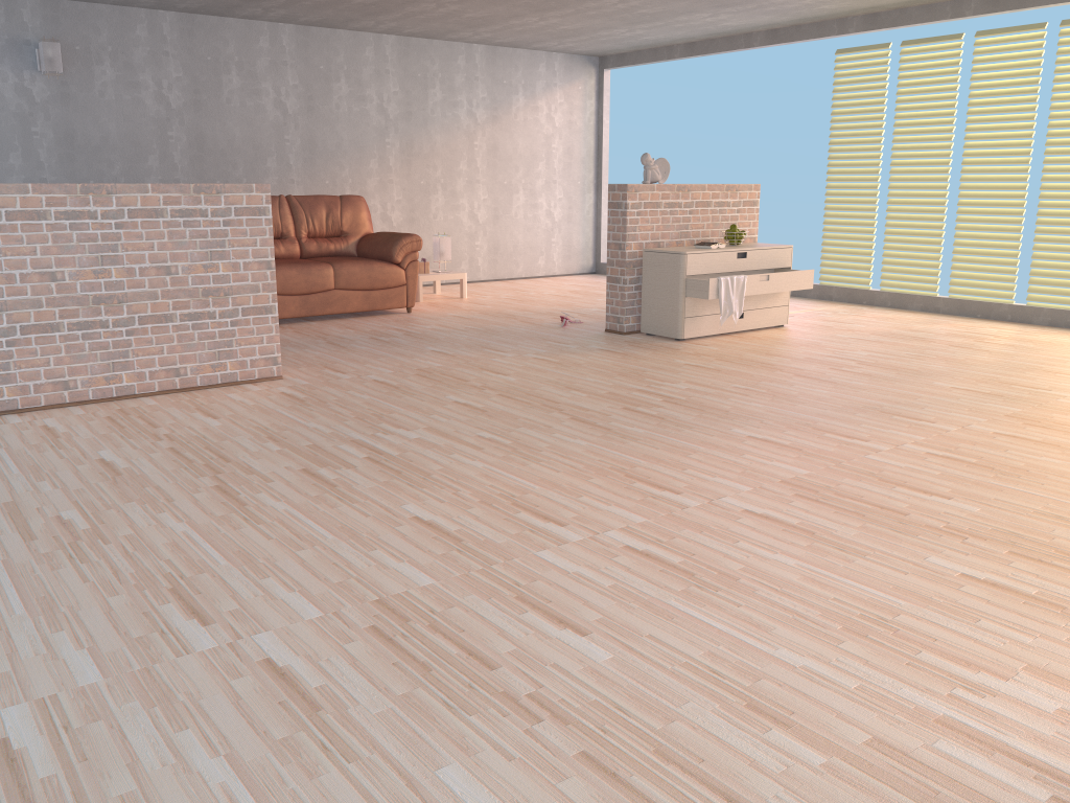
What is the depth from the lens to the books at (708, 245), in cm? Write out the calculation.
Opposite edges: (695, 245), (726, 245)
Physical size across the view ≈ 22.4 cm
Size in pixels = 726 - 695 = 31 px
Focal length ≈ 930 px
Distance from the camera = focal length · physical size / size in pixels = 930 · 22.4 / 31 = 672.0 cm
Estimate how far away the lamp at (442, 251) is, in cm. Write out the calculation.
Opposite edges: (441, 234), (441, 272)
Physical size across the view ≈ 36.2 cm
Size in pixels = 272 - 234 = 38 px
Distance from the camera = focal length · physical size / size in pixels = 930 · 36.2 / 38 = 885.9 cm
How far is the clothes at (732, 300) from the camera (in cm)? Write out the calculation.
Opposite edges: (734, 275), (737, 323)
Physical size across the view ≈ 32.7 cm
Size in pixels = √((737 - 734)² + (323 - 275)²) = 48 px
Distance from the camera = focal length · physical size / size in pixels = 930 · 32.7 / 48 = 633.6 cm
